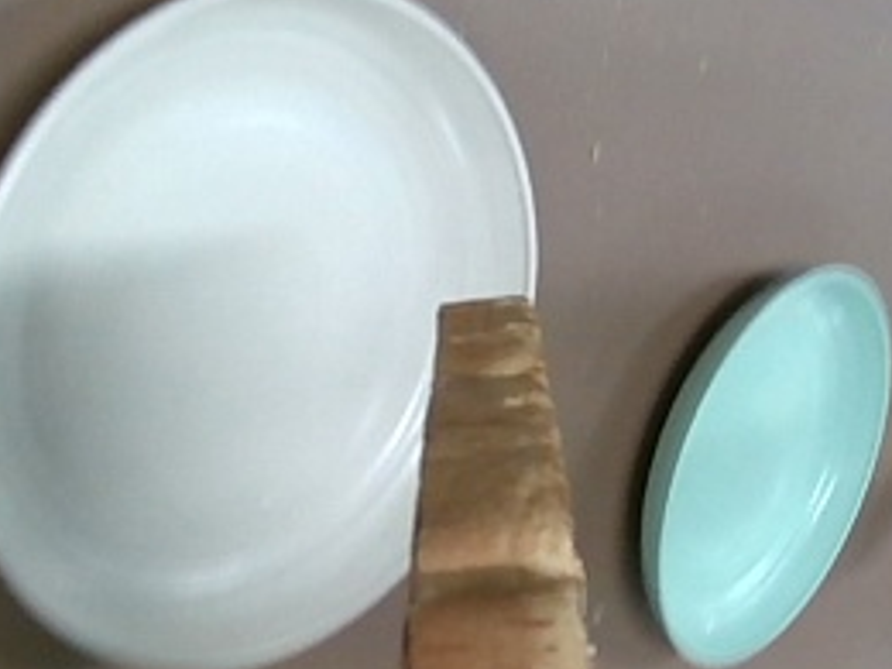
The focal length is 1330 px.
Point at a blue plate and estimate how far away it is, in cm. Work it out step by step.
Position in the image: (773, 433)
Endpoints: (686, 657), (842, 268)
Size in pixels = √((842 − 686)² + (657 − 268)²) = 419 px
Actual size ≈ 20.3 cm
Distance from the camera = focal length × actual size / size in pixels = 1330 × 20.3 / 419 = 64.4 cm
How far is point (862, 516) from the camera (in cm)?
82.4
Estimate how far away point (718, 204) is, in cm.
58.3
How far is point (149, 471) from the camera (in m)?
0.371
